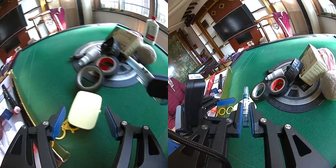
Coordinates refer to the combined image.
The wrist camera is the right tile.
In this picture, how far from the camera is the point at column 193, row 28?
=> ~174.2 cm
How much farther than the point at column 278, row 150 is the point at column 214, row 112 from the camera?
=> ~22.3 cm
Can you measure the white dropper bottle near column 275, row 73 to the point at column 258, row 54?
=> ~28.3 cm
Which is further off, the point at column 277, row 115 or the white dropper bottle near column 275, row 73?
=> The white dropper bottle near column 275, row 73
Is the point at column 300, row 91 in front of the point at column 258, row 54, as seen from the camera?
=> Yes
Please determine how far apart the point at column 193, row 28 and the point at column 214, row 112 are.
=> ~321.3 cm
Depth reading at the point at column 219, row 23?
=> ~165.4 cm
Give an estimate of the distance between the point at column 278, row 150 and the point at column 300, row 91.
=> ~18.0 cm
